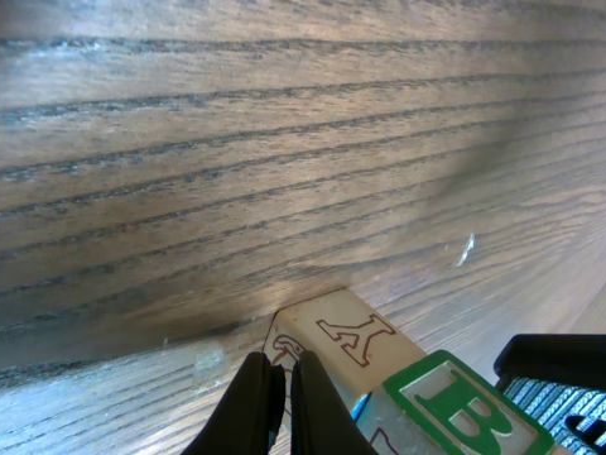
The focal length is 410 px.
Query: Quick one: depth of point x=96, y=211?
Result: 6.0 cm
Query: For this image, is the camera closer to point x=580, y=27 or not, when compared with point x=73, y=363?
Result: no
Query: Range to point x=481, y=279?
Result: 22.2 cm
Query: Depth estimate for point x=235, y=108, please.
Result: 6.7 cm
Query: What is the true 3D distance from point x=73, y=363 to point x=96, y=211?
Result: 3.2 cm
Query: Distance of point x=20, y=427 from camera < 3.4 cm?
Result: no
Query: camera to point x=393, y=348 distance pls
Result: 10.6 cm
